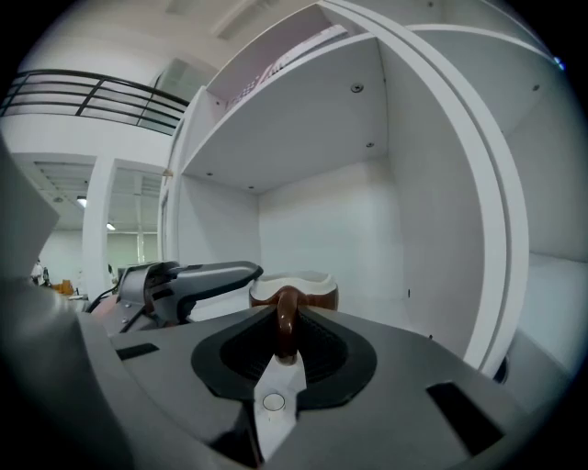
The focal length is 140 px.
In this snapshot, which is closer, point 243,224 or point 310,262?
point 310,262

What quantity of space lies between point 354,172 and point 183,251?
427mm

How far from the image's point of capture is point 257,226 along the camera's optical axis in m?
0.452

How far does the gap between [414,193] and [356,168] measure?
7.40 inches

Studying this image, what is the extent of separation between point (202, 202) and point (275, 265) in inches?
10.64

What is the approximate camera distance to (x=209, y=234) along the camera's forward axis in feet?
1.031

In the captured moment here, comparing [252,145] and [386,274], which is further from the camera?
[386,274]

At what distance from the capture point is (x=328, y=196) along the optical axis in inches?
12.96

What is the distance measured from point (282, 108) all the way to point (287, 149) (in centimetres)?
9.1

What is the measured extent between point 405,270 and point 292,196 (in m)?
0.325

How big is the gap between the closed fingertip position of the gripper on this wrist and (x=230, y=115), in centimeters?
23.5

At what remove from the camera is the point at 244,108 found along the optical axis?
0.454 ft

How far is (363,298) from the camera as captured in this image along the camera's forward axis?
0.284 metres

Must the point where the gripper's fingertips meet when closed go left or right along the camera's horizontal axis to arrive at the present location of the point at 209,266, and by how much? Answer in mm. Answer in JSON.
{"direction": "left", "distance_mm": 73}

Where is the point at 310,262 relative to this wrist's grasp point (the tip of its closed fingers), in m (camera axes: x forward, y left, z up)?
(0.250, -0.054, -0.021)

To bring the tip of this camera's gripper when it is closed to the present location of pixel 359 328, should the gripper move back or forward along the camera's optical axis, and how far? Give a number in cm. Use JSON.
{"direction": "back", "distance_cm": 4.1}

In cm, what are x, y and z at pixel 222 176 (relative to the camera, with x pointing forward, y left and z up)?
(30.9, 17.4, 14.5)

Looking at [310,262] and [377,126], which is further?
[310,262]

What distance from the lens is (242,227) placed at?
400 millimetres

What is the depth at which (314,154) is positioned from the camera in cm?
26.0

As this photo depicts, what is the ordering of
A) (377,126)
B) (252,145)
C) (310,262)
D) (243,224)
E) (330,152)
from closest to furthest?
1. (377,126)
2. (252,145)
3. (330,152)
4. (310,262)
5. (243,224)

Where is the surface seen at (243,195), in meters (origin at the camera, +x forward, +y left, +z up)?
(0.411, 0.156, 0.124)

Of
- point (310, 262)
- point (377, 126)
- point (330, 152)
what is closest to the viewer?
point (377, 126)

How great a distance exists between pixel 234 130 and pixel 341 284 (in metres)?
0.373

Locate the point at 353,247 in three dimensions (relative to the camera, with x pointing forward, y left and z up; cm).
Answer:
(29.8, -13.6, -2.9)

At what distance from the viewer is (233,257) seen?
0.366 metres

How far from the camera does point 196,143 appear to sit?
0.280m
